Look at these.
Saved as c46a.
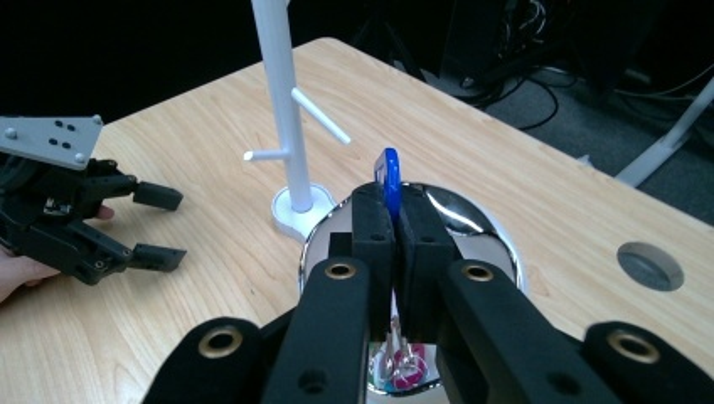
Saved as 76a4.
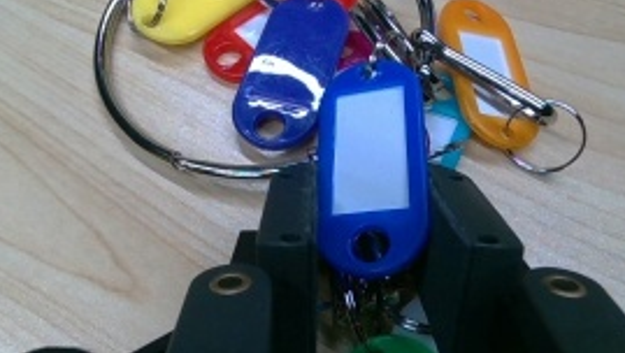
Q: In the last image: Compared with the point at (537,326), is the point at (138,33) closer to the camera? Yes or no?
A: No.
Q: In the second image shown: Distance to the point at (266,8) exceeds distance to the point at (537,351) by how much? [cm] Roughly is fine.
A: ~8 cm.
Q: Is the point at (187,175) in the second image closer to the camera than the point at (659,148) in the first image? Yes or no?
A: Yes.
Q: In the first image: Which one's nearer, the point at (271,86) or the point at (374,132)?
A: The point at (271,86).
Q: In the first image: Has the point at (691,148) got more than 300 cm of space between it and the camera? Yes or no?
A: No.
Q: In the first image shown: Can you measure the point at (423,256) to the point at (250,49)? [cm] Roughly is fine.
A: ~126 cm.
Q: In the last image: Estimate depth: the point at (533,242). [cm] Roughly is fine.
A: ~11 cm.
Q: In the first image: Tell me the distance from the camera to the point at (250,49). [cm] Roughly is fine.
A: ~117 cm.
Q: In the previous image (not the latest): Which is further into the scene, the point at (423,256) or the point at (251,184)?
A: The point at (251,184).
